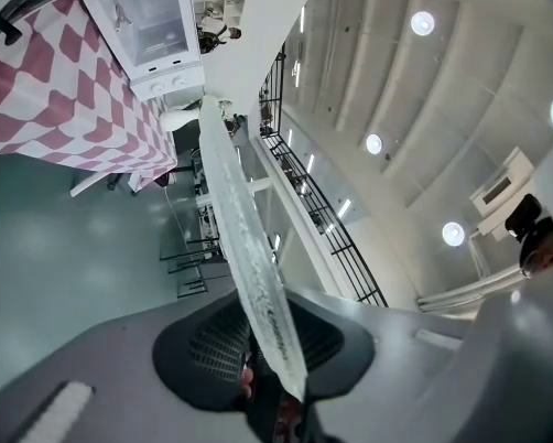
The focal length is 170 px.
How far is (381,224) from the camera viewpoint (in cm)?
426.3

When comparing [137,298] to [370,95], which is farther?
[370,95]

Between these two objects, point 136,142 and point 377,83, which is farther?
point 377,83

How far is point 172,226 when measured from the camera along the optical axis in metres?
2.44

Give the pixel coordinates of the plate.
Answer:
[244, 237]

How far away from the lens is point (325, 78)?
4.64 m

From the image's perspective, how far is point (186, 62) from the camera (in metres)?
0.33

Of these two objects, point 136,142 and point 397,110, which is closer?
point 136,142

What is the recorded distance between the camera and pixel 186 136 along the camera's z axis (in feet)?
4.95

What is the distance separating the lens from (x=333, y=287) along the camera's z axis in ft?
10.51

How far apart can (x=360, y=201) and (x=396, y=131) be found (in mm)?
2256

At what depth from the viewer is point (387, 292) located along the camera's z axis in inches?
142.13

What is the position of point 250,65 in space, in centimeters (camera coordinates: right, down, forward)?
(-44.1, -302.5, 243.7)

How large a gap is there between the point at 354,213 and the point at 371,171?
63.48 inches

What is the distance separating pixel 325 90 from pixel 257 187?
14.517ft

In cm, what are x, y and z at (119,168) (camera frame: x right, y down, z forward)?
(-63.4, -21.0, 48.8)

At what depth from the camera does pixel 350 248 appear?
4.01 m

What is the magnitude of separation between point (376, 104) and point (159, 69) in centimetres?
573.0
